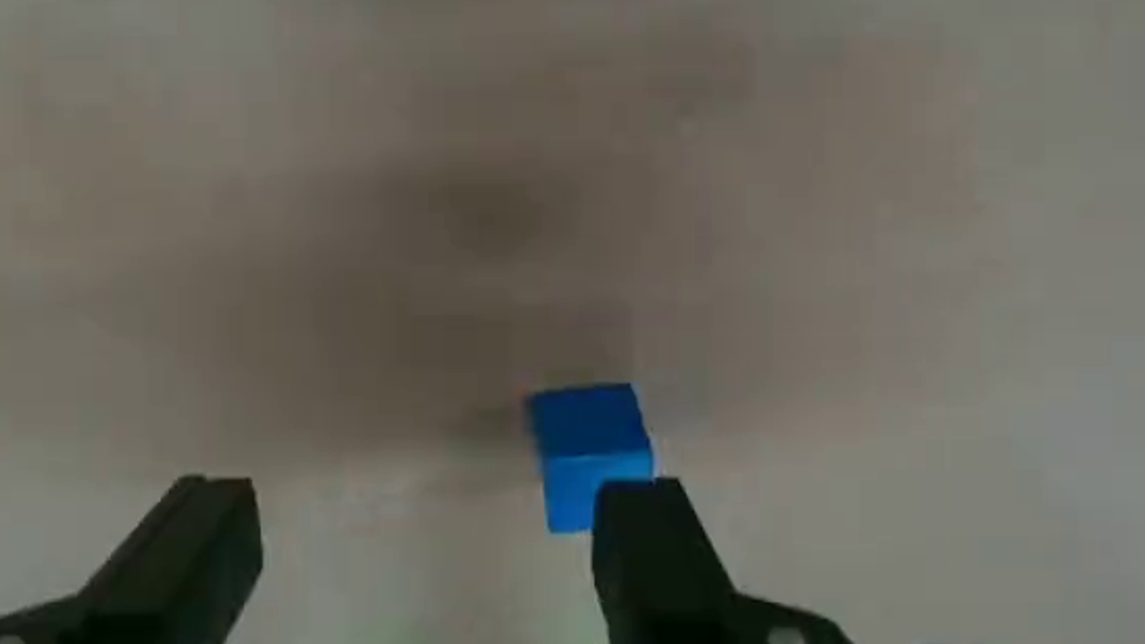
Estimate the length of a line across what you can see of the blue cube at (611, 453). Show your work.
Physical size ~ 5.0 cm
Edge pixels: (540, 466), (651, 446)
Size in the image = sqrt((651 - 540)**2 + (466 - 446)**2) = 113 px
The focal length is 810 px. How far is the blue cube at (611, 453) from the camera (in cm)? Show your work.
Depth = focal length * physical size / size in the image = 810 * 5.0 / 113 = 35.8 cm
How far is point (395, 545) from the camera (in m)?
0.450
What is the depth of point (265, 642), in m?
0.486
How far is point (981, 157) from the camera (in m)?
0.350
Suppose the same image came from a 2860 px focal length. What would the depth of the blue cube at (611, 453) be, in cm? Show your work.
Depth = focal length * physical size / size in the image = 2860 * 5.0 / 113 = 126.5 cm
